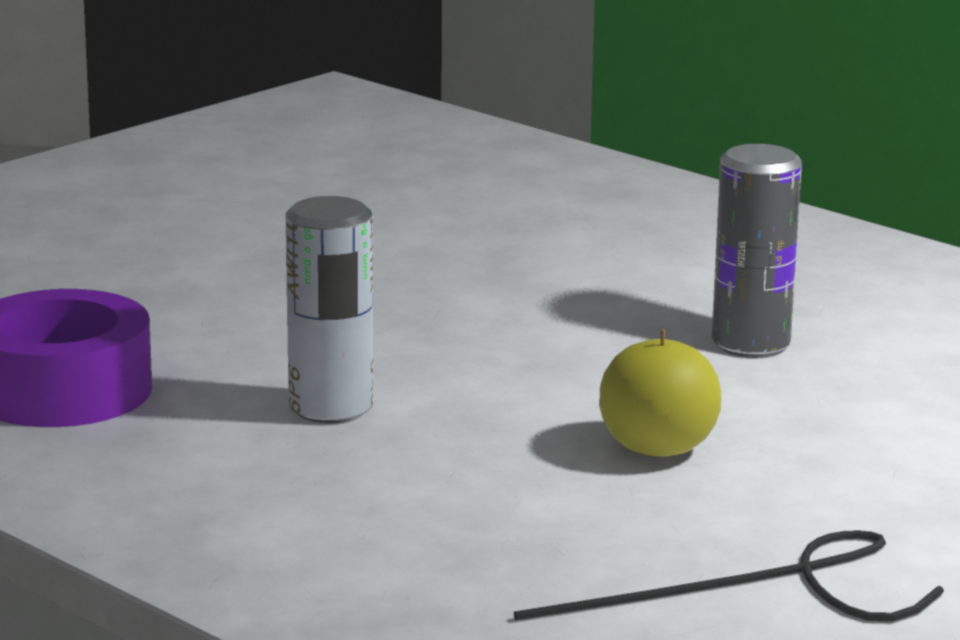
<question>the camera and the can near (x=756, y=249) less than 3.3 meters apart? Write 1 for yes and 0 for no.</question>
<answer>1</answer>
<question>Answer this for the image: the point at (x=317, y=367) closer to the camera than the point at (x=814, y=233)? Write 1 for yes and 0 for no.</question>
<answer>1</answer>
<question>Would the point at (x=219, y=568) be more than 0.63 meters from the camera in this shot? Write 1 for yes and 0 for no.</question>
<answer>1</answer>
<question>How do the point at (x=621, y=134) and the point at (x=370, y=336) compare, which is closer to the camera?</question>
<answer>The point at (x=370, y=336)</answer>
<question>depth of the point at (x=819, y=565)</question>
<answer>1.44 meters</answer>
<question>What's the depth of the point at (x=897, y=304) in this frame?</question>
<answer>1.82 meters</answer>
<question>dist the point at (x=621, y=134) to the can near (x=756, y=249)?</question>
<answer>1.51 meters</answer>
